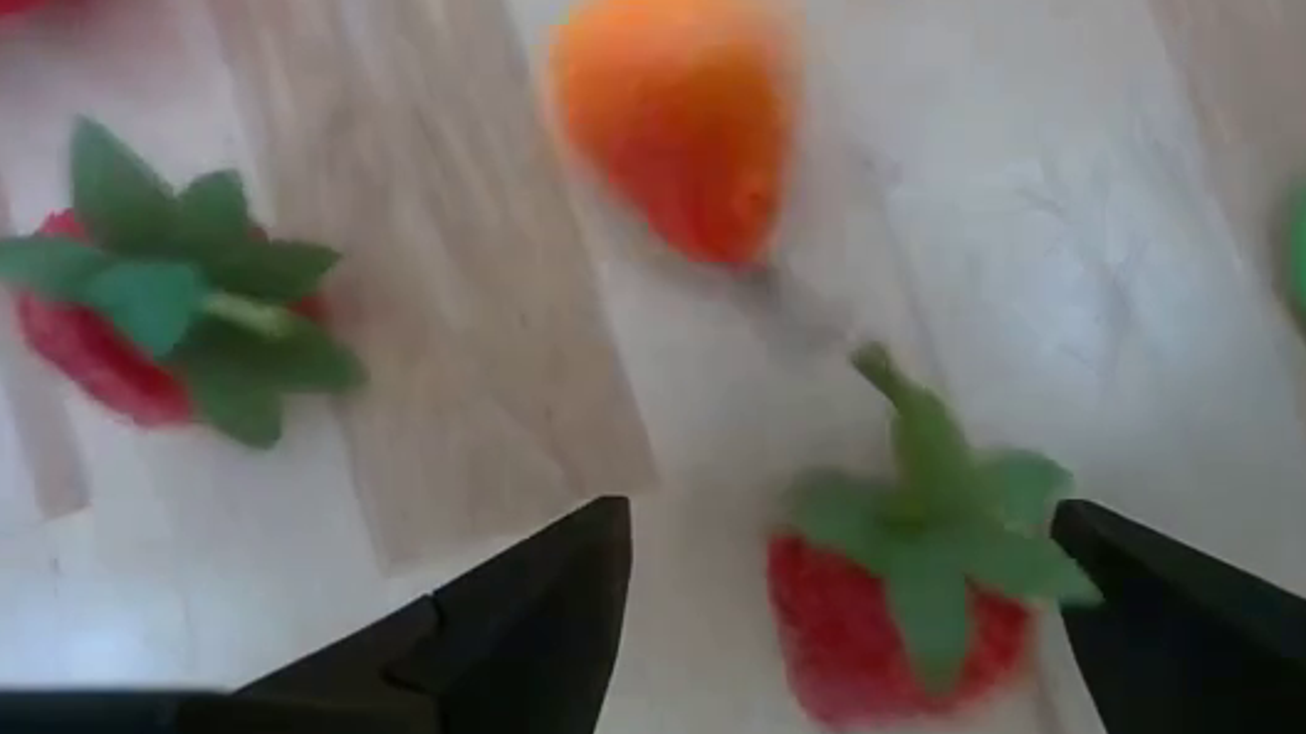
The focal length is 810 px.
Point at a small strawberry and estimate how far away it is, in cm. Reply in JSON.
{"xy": [164, 300], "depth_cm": 9.4}
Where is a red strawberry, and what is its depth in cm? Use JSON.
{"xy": [852, 675], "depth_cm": 9.3}
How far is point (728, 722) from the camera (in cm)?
11.6
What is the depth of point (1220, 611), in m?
0.072
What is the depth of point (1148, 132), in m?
0.110
